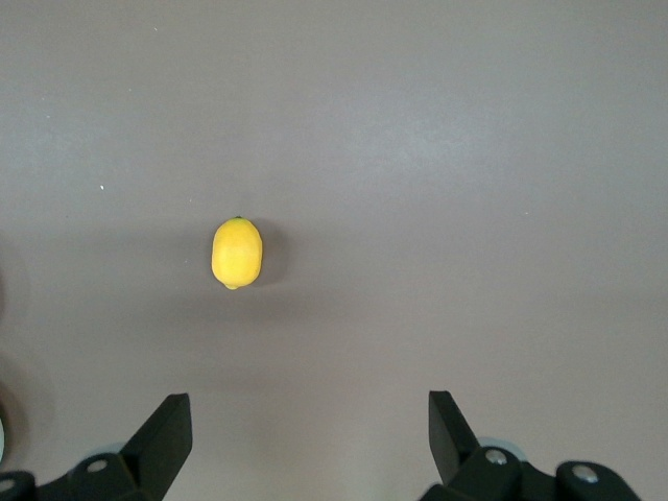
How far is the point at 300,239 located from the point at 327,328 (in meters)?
0.130

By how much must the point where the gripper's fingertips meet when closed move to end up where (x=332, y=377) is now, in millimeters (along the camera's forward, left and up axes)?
(412, -5, -119)

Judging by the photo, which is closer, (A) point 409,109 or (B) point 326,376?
(A) point 409,109

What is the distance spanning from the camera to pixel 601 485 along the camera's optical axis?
0.091 metres

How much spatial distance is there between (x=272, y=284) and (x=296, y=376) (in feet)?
0.455

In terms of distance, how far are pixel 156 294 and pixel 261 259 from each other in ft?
0.561

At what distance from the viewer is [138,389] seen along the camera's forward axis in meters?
0.583

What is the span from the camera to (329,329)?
56.3 cm

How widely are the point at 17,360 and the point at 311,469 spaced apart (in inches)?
17.97

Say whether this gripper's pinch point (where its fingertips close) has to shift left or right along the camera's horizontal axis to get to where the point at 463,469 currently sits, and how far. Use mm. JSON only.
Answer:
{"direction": "right", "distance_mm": 43}

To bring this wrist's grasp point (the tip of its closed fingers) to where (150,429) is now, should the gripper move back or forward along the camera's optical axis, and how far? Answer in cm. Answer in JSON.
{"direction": "back", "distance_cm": 4.2}

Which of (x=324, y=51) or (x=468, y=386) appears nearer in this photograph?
(x=324, y=51)

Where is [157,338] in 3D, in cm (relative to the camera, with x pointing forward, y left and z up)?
(56.9, 25.4, -12.2)

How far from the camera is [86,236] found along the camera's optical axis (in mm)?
543

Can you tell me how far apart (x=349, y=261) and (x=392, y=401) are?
216 millimetres

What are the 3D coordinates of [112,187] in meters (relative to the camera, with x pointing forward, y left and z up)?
(0.531, 0.297, 0.086)

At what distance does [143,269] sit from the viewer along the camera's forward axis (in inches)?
21.68

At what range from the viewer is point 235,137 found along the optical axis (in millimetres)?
517

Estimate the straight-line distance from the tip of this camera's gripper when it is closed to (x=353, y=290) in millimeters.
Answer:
390

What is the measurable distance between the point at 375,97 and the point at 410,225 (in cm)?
17.0

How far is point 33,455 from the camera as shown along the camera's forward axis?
1.986 feet

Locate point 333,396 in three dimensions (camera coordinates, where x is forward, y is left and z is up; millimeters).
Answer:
(581, 5, -208)

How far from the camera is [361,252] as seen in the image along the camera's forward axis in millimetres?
542

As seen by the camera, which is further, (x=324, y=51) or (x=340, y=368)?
(x=340, y=368)

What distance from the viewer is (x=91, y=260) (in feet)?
1.801
